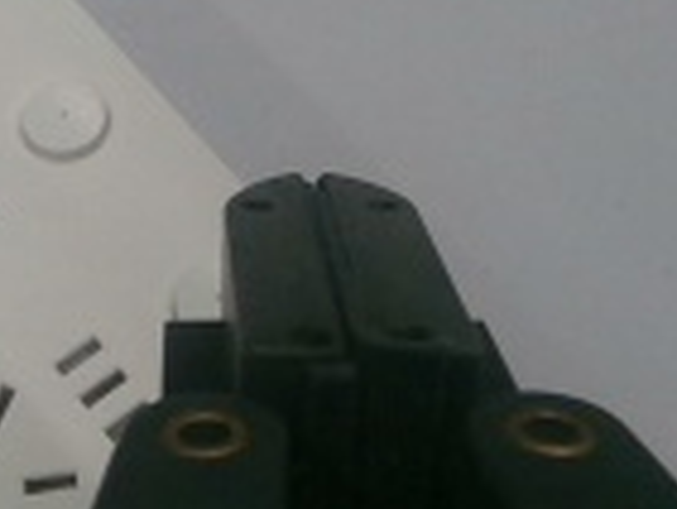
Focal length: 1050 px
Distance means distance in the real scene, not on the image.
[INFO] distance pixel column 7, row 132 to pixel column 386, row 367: 0.11 meters.
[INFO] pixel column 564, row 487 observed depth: 0.07 meters.
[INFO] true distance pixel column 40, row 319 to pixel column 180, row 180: 0.03 meters.
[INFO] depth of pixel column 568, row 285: 0.21 meters.
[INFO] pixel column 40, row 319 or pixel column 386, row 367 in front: Pixel column 386, row 367.
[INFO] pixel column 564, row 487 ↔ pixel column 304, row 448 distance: 0.02 meters.
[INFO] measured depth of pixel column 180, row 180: 0.17 meters.
